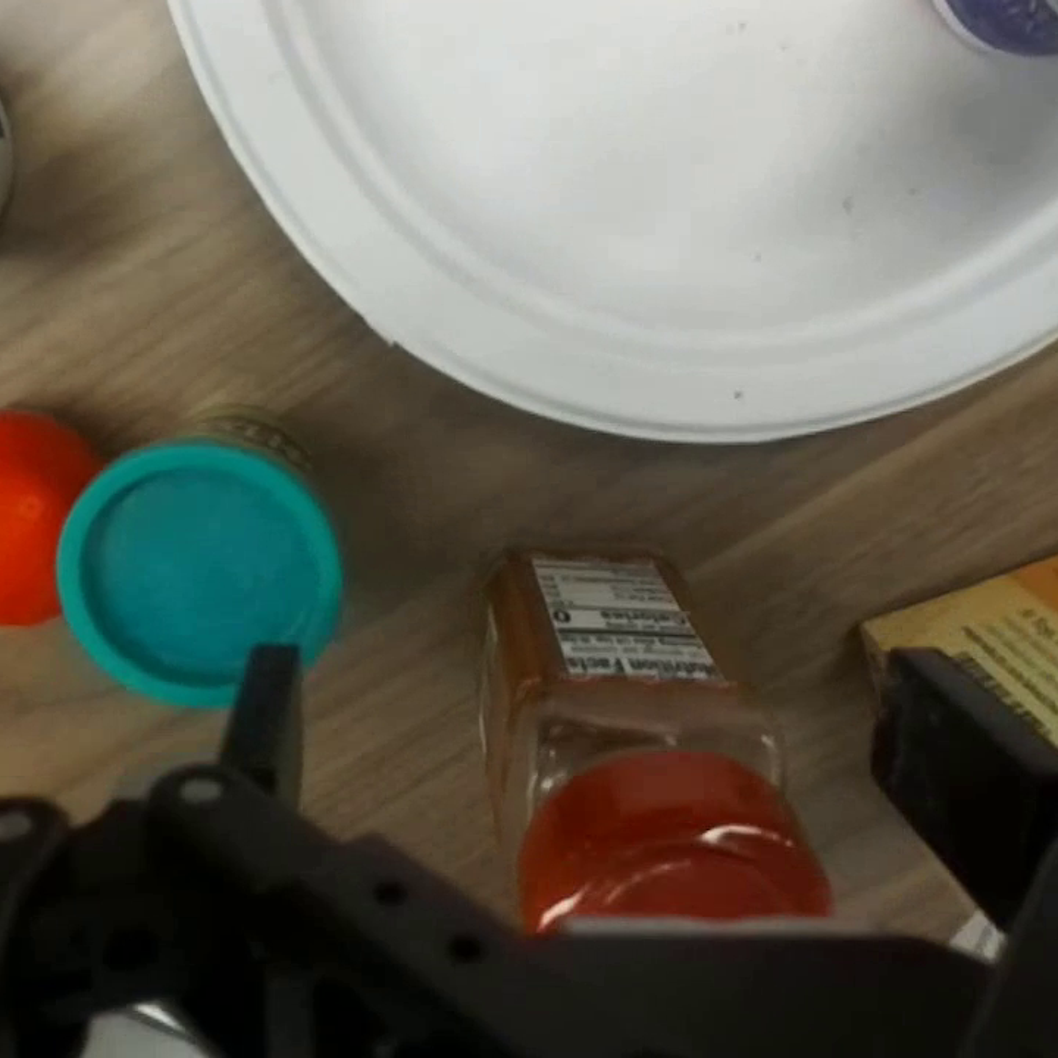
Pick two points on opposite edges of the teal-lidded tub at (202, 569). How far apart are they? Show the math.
Actual size ≈ 5.1 cm
Edge pixels: (71, 630), (325, 509)
Apparent size = √((325 − 71)² + (630 − 509)²) = 281 px
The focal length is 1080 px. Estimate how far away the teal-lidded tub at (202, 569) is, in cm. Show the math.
Distance from the camera = focal length × actual size ÷ apparent size = 1080 × 5.1 ÷ 281 = 19.6 cm
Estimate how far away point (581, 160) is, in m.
0.21
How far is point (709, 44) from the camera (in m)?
0.21
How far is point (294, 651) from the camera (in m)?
0.15
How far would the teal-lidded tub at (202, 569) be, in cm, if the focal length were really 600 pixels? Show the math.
Distance from the camera = focal length × actual size ÷ apparent size = 600 × 5.1 ÷ 281 = 10.9 cm
